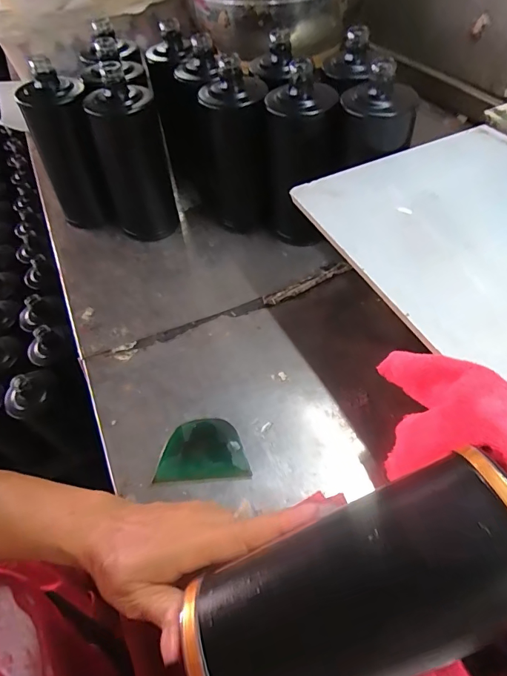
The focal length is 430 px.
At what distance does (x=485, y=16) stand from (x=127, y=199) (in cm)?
63.0

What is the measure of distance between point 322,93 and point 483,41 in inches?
17.15

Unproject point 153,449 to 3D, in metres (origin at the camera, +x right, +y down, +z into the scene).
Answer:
(-0.089, 0.099, 0.378)

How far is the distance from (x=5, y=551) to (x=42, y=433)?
34.4 centimetres

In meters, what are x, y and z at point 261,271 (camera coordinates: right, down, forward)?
(0.010, -0.083, 0.536)

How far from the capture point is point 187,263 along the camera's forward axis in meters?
0.560

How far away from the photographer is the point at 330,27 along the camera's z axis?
687 millimetres

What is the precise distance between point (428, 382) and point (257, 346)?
0.208m

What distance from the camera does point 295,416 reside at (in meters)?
0.396

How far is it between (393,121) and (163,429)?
0.380 metres

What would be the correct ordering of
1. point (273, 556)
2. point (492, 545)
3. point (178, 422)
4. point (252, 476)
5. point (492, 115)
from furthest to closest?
point (492, 115) → point (178, 422) → point (252, 476) → point (273, 556) → point (492, 545)

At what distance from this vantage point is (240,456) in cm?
36.8

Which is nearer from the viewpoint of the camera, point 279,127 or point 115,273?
point 279,127

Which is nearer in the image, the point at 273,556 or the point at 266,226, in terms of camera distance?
the point at 273,556

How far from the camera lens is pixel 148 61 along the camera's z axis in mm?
566

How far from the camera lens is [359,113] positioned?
44.6cm

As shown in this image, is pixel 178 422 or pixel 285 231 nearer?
pixel 178 422

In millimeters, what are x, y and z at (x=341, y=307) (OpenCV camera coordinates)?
(102, -34, 491)

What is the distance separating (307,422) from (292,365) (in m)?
0.068

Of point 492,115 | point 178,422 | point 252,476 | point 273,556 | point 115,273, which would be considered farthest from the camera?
point 115,273

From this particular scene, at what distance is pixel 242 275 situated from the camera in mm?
531

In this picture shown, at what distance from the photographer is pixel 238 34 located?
0.675 meters

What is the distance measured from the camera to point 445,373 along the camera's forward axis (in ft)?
0.881
